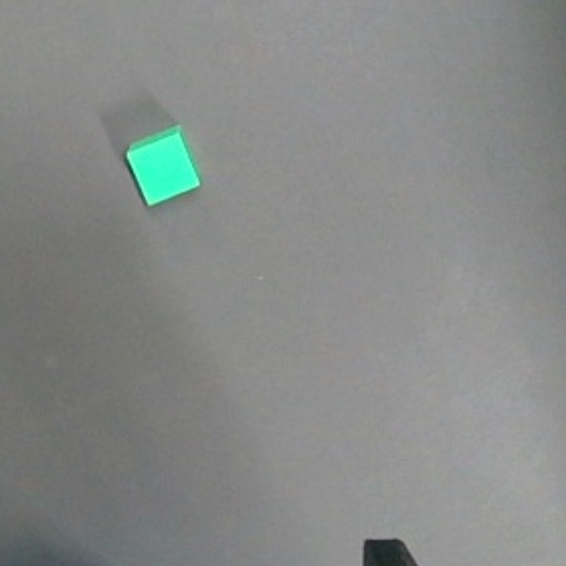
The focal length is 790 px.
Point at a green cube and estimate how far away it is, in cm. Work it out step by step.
Location: (160, 158)
Endpoints: (150, 135), (175, 197)
Size in the image = √((175 − 150)² + (197 − 135)²) = 67 px
Physical size ≈ 4.3 cm
Distance = focal length × physical size / size in the image = 790 × 4.3 / 67 = 50.7 cm
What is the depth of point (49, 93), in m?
0.506
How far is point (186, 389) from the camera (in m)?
0.576
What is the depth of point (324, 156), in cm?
51.8
